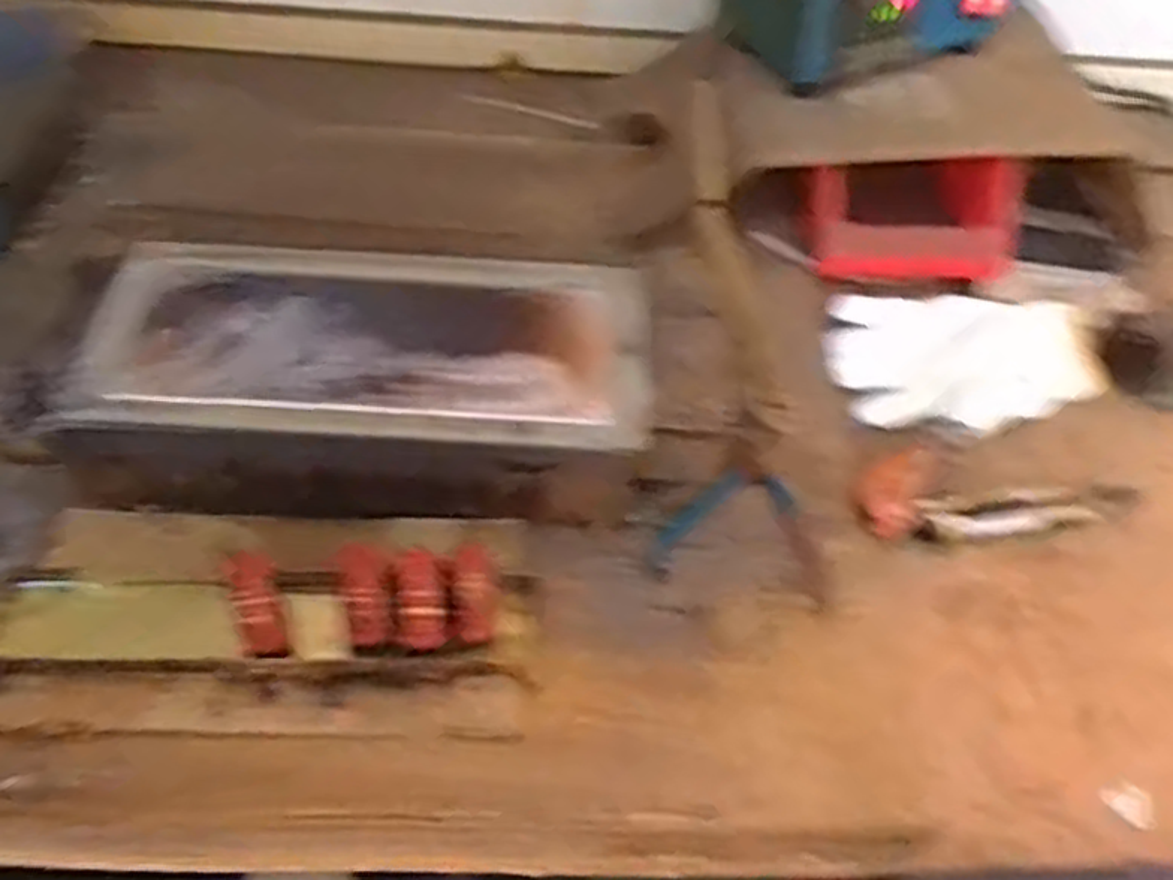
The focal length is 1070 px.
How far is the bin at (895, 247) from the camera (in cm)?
86.5
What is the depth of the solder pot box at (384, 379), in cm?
69.9
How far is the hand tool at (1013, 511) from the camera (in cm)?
74.3
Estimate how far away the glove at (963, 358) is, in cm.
84.2
